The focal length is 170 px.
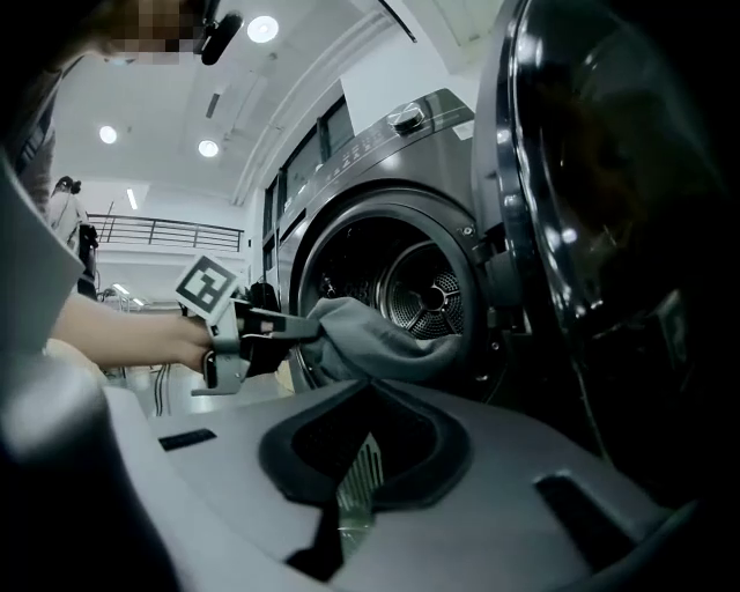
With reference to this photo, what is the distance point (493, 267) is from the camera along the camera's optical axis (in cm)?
13.6

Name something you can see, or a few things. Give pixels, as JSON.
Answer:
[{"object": "garment", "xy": [376, 341]}]

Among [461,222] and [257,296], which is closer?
[461,222]

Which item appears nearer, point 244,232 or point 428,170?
point 428,170

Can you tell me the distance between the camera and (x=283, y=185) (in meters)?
3.489

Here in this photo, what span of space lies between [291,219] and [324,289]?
225 millimetres

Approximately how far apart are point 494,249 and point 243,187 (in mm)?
6037

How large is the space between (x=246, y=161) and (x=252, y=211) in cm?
138.5

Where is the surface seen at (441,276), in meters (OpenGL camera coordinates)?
(0.287, 0.062, -0.664)

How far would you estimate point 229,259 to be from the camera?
3.902m

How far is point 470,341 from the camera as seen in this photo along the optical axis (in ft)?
0.633

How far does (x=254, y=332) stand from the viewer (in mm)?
184

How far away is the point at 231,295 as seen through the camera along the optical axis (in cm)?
16.2

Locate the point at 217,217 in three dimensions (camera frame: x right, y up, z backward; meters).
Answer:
(-4.311, 2.130, -3.817)

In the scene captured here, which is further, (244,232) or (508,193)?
(244,232)

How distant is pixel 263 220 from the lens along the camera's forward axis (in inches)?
152.97

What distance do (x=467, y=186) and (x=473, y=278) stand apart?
116 mm

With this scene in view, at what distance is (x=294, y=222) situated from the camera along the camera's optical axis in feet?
1.443
